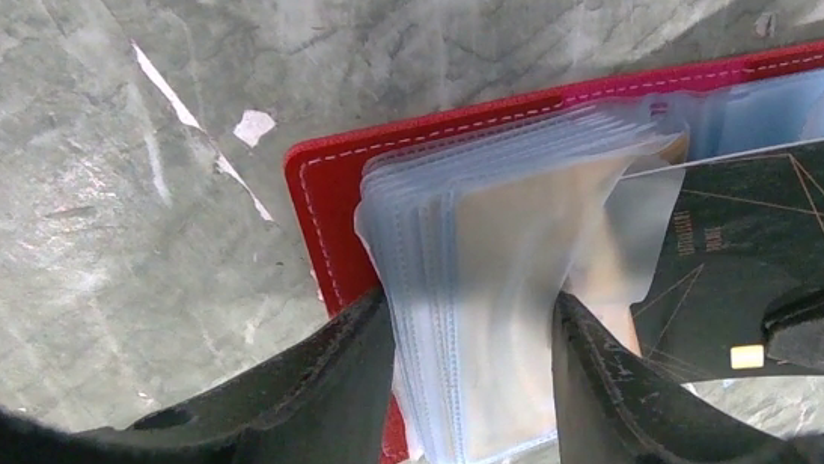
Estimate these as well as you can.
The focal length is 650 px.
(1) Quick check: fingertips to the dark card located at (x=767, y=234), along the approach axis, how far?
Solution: 0.9 centimetres.
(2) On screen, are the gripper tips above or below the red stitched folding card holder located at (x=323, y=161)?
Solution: Below.
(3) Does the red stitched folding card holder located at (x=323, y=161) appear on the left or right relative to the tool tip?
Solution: Left.
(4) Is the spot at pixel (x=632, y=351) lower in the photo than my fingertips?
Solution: Yes.
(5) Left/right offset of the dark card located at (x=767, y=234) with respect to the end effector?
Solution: Right by 6.5 centimetres.
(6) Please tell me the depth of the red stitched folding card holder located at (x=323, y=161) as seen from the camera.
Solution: 12.8 centimetres.
